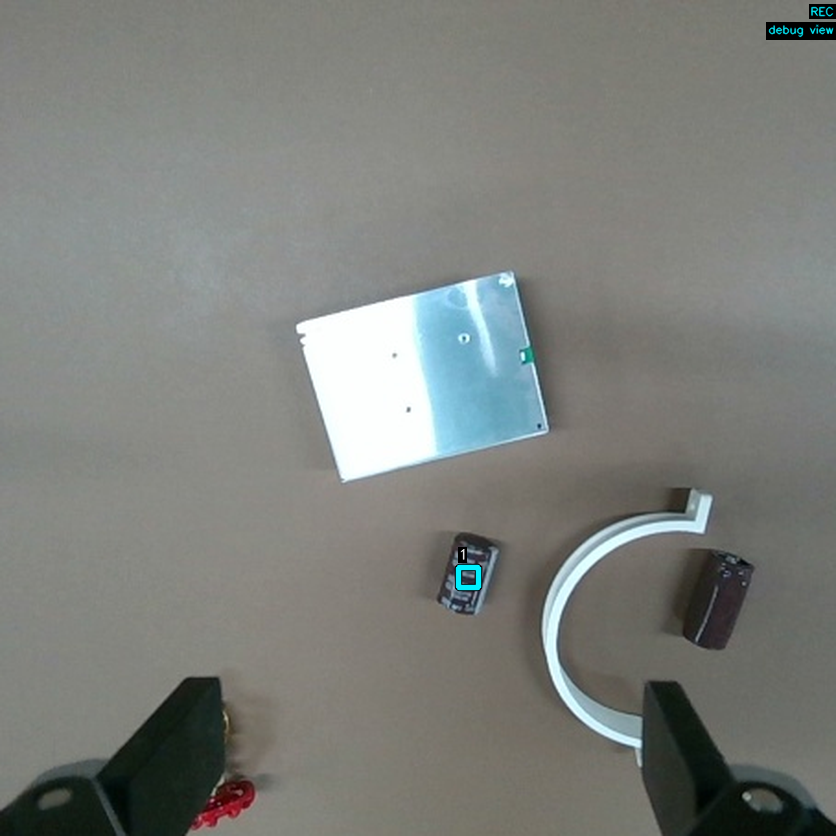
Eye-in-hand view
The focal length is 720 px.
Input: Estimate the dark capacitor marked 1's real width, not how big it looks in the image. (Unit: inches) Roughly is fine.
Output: roughly 1 inch
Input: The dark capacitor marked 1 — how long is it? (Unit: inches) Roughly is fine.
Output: roughly 2 inches
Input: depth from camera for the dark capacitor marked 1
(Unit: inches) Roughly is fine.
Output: roughly 18 inches
